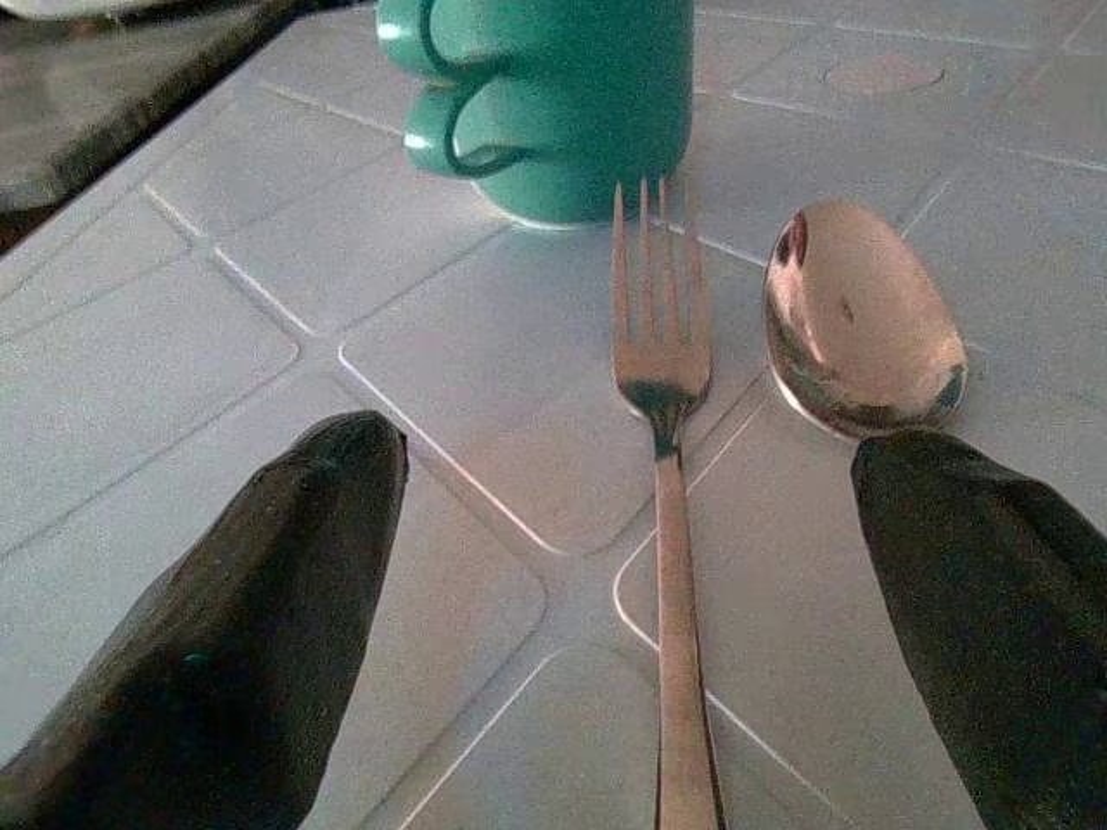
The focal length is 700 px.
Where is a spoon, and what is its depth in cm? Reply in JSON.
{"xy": [860, 315], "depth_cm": 14.7}
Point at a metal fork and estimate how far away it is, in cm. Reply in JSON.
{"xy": [666, 450], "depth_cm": 14.5}
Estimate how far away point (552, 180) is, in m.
0.200
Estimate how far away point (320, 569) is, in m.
0.071
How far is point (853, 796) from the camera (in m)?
0.094
